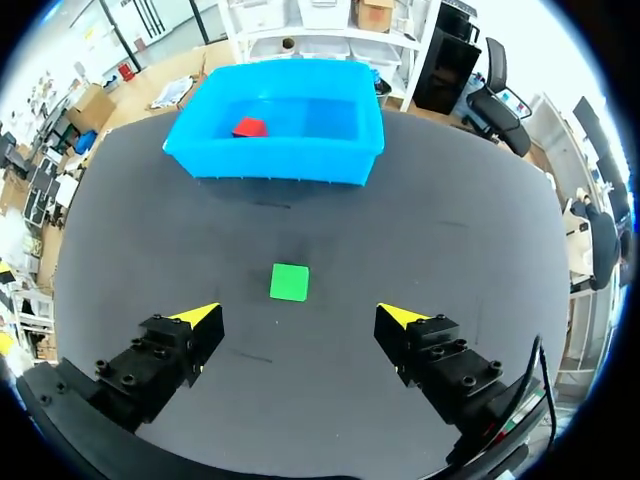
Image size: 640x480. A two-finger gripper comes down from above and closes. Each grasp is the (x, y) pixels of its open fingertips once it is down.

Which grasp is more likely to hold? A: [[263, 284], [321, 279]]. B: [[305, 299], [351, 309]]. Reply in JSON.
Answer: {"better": "A", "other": "finger_hits_object"}

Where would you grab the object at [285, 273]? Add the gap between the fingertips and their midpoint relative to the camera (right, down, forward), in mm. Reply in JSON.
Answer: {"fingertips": [[265, 282], [320, 285]], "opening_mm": 50, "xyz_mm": [-14, 46, 188]}

